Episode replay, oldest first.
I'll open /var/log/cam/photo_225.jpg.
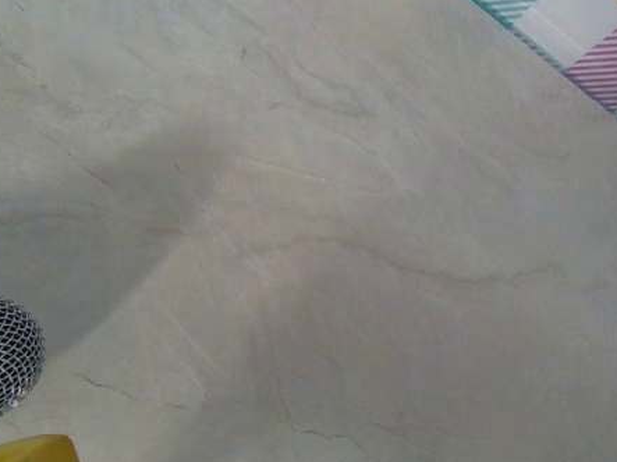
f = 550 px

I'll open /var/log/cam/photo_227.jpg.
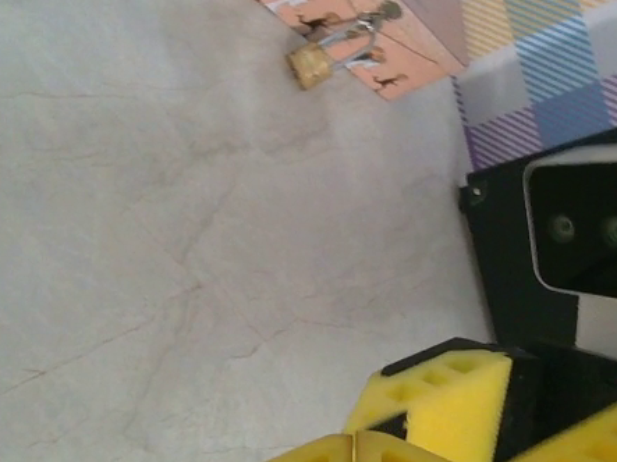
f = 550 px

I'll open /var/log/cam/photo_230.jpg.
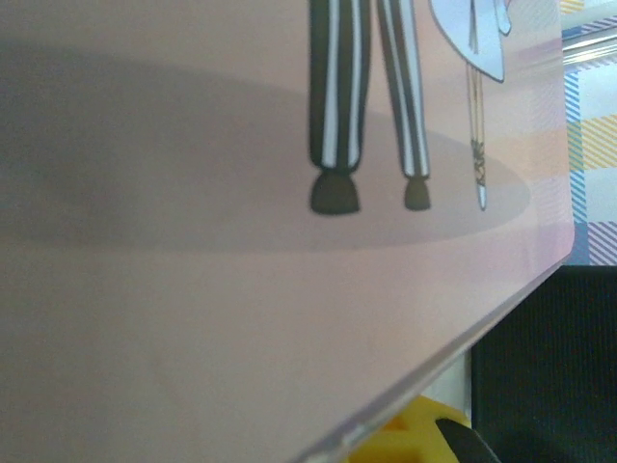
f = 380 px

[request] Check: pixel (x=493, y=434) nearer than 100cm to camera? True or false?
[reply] true
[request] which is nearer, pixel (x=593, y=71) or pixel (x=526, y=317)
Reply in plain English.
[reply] Pixel (x=526, y=317).
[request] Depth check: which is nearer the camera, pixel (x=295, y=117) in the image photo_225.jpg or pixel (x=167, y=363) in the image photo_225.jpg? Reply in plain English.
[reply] The closer one is pixel (x=167, y=363) in the image photo_225.jpg.
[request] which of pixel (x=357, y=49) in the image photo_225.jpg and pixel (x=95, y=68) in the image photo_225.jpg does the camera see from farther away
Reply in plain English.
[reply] Probably pixel (x=357, y=49) in the image photo_225.jpg.
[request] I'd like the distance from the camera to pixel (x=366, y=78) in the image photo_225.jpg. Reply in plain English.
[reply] It's roughly 42.5cm from the lens.
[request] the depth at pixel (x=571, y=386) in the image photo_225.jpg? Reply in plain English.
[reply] Around 38.9cm.
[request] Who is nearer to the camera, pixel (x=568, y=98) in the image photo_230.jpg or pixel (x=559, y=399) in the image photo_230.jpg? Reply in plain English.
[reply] Pixel (x=559, y=399) in the image photo_230.jpg is in front.
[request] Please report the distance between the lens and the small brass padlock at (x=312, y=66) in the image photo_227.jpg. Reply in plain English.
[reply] It's about 42.6cm away.
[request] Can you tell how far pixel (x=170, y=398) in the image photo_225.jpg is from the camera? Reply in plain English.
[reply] It's roughly 25.6cm from the lens.
